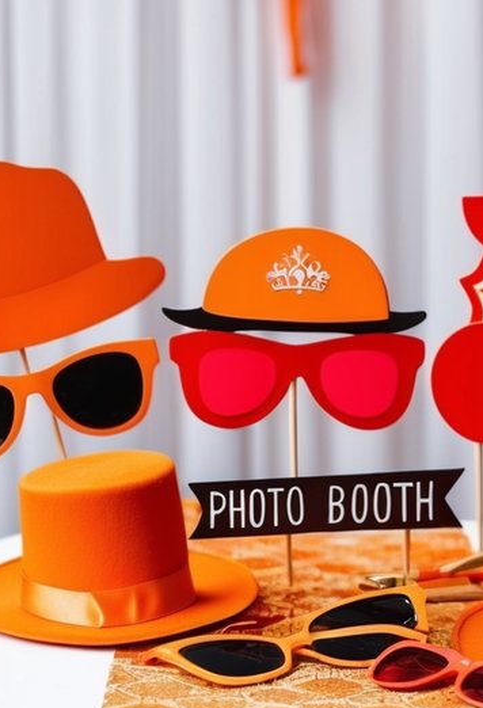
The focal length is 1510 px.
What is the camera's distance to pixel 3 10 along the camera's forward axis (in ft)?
10.6

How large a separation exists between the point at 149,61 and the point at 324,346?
1.74m

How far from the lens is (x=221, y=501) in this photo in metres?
1.56

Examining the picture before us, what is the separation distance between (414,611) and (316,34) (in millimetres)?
1943

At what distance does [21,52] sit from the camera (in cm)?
322

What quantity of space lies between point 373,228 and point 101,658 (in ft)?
6.40

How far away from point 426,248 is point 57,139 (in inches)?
32.9

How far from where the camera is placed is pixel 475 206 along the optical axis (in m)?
1.68

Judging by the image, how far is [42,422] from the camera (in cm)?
329

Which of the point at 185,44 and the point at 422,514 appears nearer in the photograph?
the point at 422,514

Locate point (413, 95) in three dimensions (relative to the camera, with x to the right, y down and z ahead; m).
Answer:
(0.38, -0.57, 3.29)

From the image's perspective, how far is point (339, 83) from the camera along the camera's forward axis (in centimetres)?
325

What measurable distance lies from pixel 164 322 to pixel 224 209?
0.28 meters

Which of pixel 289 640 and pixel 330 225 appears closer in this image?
pixel 289 640

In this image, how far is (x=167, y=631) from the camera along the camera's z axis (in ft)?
4.94

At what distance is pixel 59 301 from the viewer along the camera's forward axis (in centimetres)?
173

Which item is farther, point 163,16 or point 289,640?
point 163,16

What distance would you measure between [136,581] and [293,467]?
277 millimetres

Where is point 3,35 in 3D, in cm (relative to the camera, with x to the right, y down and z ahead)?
(-51, -68, 323)

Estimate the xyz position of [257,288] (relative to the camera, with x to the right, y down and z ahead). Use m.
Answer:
(0.02, -0.07, 1.67)

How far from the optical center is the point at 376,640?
1479 mm
